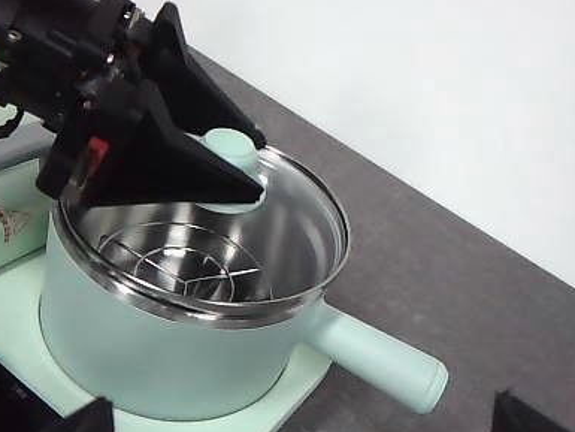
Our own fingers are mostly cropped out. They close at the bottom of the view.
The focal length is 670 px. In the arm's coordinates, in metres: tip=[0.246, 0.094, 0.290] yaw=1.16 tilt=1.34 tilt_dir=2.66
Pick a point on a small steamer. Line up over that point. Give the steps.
Small steamer: at (163, 349)
Going straight down, the gripper lands: below the image
Offset right in the image ≈ -0.026 m
Offset up in the image ≈ 0.158 m
Image right, in the arm's axes = (cos(yaw), sin(yaw)) = (cos(1.16), sin(1.16)) = (0.399, 0.917)
Image up, in the arm's axes = (-sin(yaw), cos(yaw)) = (-0.917, 0.399)
Move = offset right · image right + offset up · image up = -0.026 · (0.399, 0.917) + 0.158 · (-0.917, 0.399) = (-0.155, 0.039) m
Goal = tip + move = (0.246, 0.094) + (-0.155, 0.039) = (0.091, 0.133) m
Distance to move = √((-0.155)² + 0.039²) = 0.160 m
Lined up before moving (within 0.02 m)? 0.160 ≥ 0.02, so no
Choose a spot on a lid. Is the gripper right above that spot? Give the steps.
Lid: at (321, 220)
Going straight down, the gripper lands: below the image
Offset right in the image ≈ 0.045 m
Offset up in the image ≈ 0.253 m
Image right, in the arm's axes = (cos(yaw), sin(yaw)) = (cos(1.16), sin(1.16)) = (0.399, 0.917)
Image up, in the arm's axes = (-sin(yaw), cos(yaw)) = (-0.917, 0.399)
Move = offset right · image right + offset up · image up = 0.045 · (0.399, 0.917) + 0.253 · (-0.917, 0.399) = (-0.214, 0.142) m
Goal = tip + move = (0.246, 0.094) + (-0.214, 0.142) = (0.032, 0.236) m
Distance to move = √((-0.214)² + 0.142²) = 0.257 m
Lined up (within 0.02 m)? 0.257 ≥ 0.02, so no
